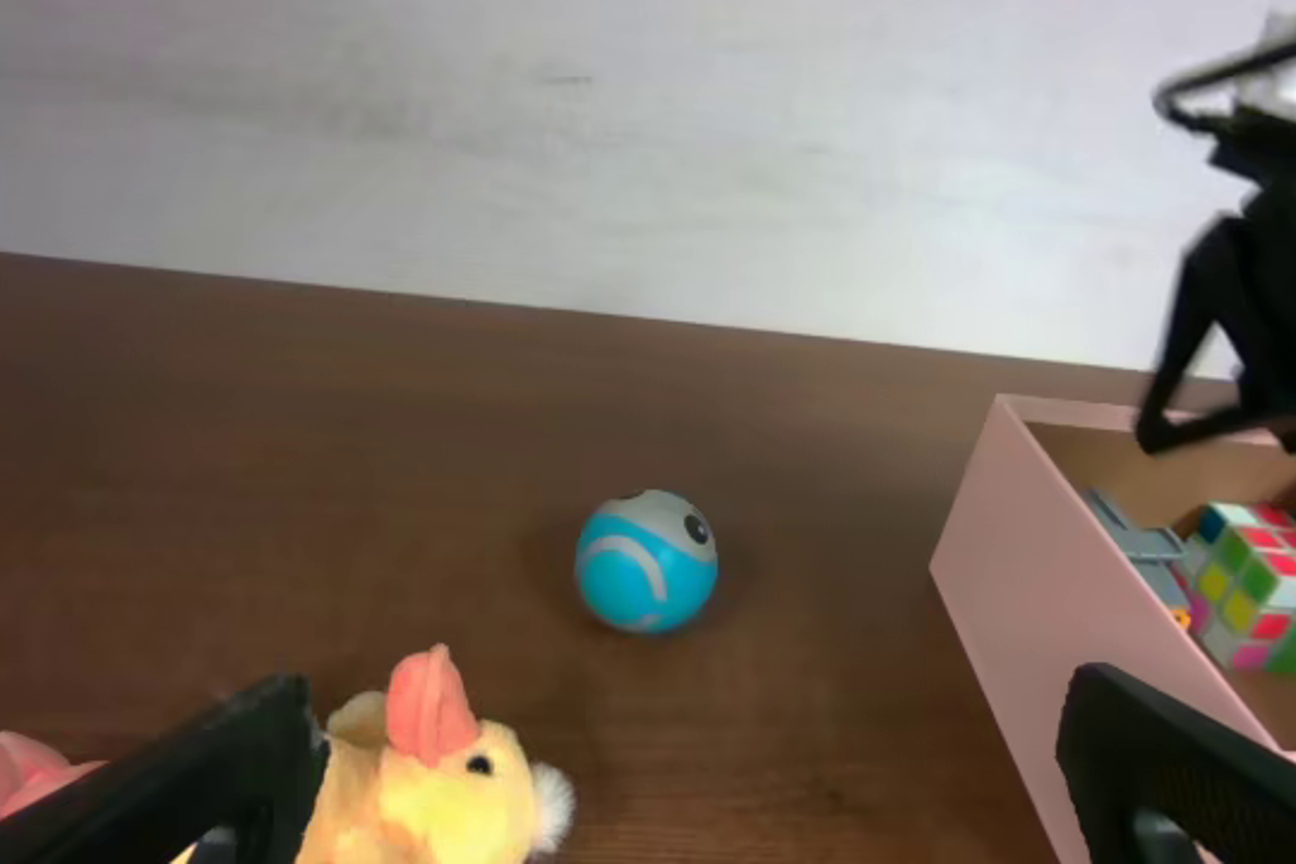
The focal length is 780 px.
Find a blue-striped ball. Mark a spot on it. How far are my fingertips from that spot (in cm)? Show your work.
Where the fingertips would meet: at (692, 709), depth ≈ 9.5 cm
Blue-striped ball: at (644, 565), depth ≈ 29.7 cm
Ahead = object depth − fingertip depth = 29.7 − 9.5 = 20.2 cm
Right of the fingertips ≈ -2.0 cm
Down from the fingertips ≈ 1.6 cm
Distance = √(ahead² + right² + down²) = √(20.2² + (-2.0)² + 1.6²) = 20.4 cm
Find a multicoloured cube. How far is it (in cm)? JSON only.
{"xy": [1290, 596], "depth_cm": 33.6}
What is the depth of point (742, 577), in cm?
36.9
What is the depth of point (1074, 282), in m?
0.637
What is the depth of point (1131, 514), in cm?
36.6
